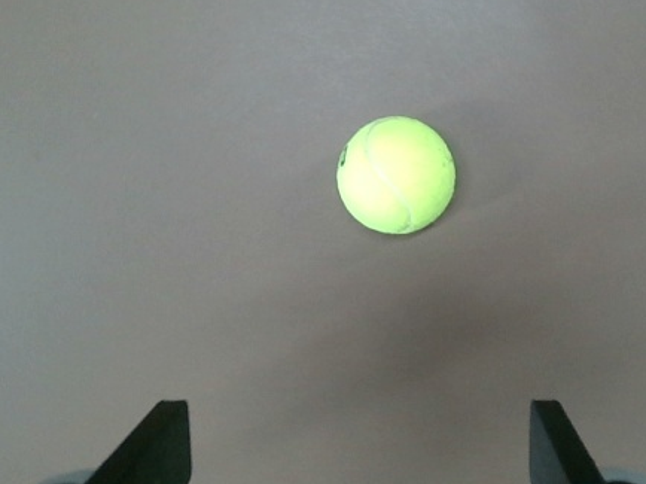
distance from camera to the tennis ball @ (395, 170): 0.30 meters
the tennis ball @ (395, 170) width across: 0.06 meters
